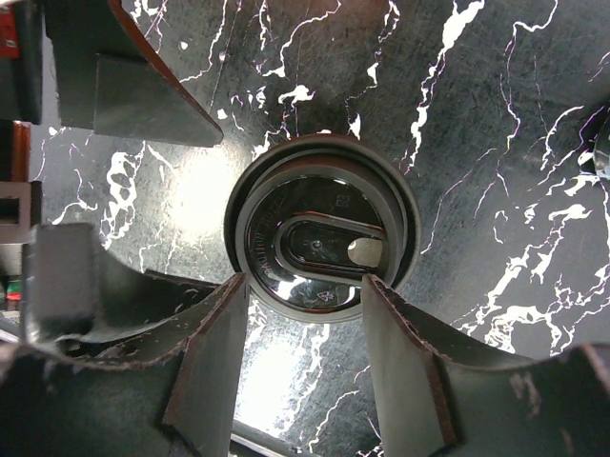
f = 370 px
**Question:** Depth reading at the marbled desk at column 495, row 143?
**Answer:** 23.0 cm

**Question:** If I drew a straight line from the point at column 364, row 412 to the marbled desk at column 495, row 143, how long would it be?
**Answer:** 23.8 cm

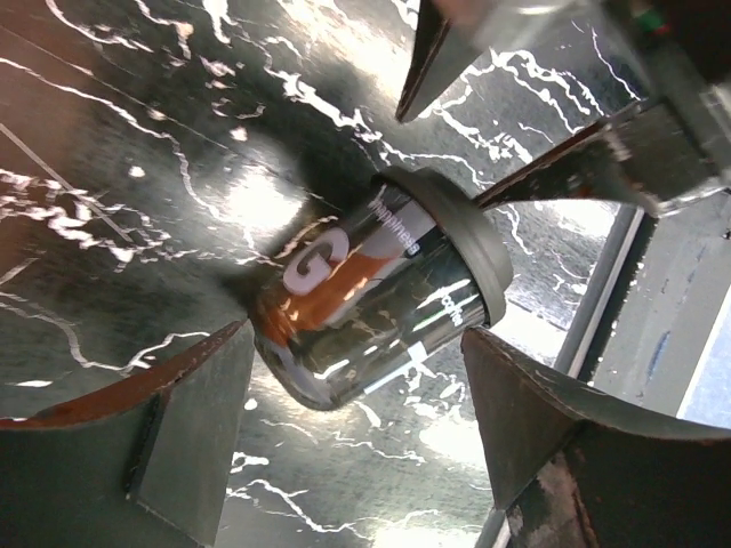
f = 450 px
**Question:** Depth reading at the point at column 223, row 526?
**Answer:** 23.8 cm

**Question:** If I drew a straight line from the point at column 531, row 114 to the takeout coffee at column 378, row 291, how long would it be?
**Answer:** 18.3 cm

